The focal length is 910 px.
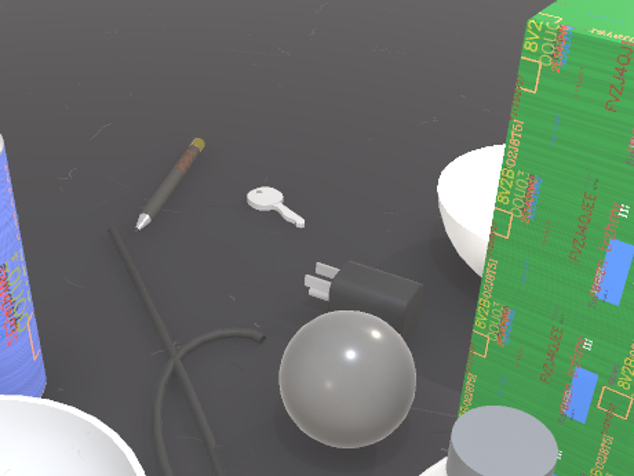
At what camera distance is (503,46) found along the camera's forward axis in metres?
0.808

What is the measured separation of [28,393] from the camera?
405mm

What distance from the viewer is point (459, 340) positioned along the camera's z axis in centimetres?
47.0

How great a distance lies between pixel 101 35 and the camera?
0.802 meters

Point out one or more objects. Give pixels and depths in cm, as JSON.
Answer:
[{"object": "ball", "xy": [348, 378], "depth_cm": 36.9}, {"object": "charger", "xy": [370, 294], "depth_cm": 45.4}, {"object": "pen", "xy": [170, 184], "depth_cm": 57.6}]

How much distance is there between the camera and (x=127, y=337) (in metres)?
0.461

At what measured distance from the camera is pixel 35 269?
0.507 meters

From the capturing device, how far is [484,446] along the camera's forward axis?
260mm

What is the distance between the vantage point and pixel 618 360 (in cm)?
30.9
